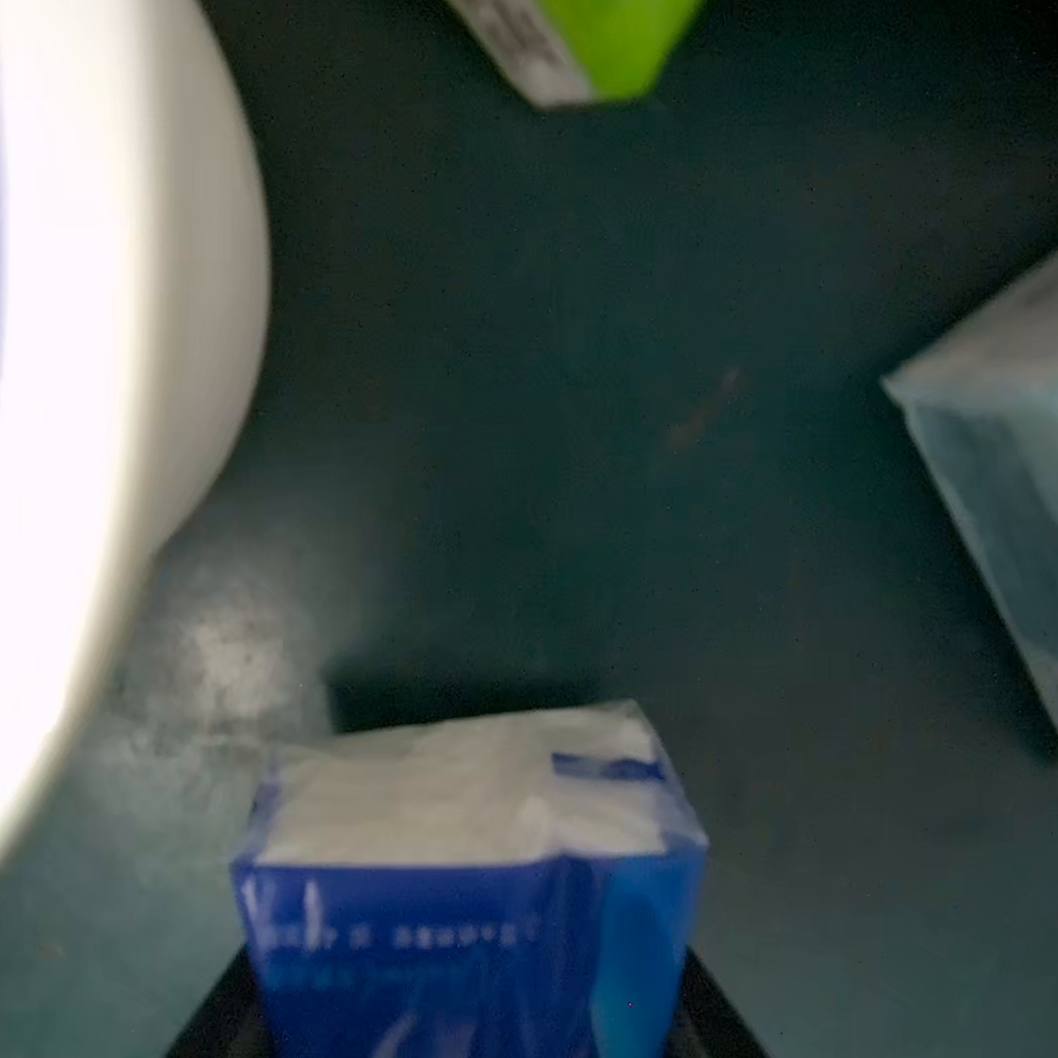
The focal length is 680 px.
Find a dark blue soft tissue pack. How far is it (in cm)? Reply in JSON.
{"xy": [465, 872], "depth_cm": 6.4}
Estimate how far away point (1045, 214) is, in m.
0.089
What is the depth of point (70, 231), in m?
0.043
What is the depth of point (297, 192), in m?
0.087
